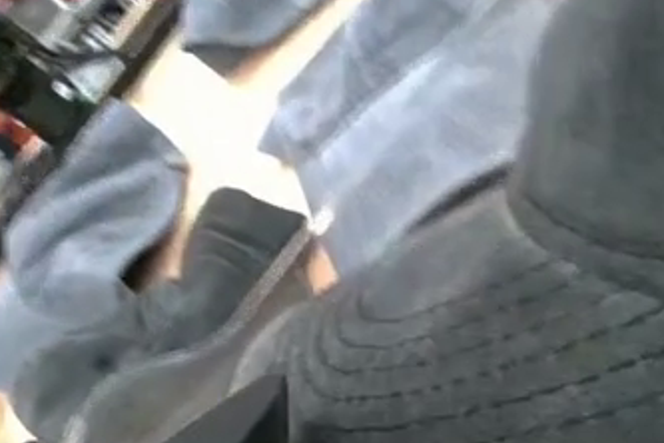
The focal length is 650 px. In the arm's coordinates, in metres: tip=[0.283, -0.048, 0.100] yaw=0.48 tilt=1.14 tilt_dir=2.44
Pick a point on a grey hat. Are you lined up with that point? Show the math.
Grey hat: at (94, 218)
Where the gripper would land, going straight down: (410, 398)
Offset right in the image ≈ -0.283 m
Offset up in the image ≈ 0.247 m
Image right, in the arm's axes = (cos(yaw), sin(yaw)) = (cos(0.48), sin(0.48)) = (0.887, 0.462)
Image up, in the arm's axes = (-sin(yaw), cos(yaw)) = (-0.462, 0.887)
Move = offset right · image right + offset up · image up = -0.283 · (0.887, 0.462) + 0.247 · (-0.462, 0.887) = (-0.365, 0.088) m
Goal = tip + move = (0.283, -0.048) + (-0.365, 0.088) = (-0.082, 0.040) m
Distance to move = √((-0.365)² + 0.088²) = 0.375 m
Lined up (within 0.02 m)? 0.375 ≥ 0.02, so no
